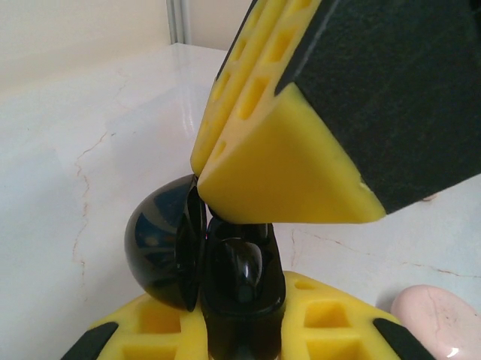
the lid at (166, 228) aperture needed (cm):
1.9
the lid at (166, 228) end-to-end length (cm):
3.0
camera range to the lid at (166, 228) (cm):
6.8
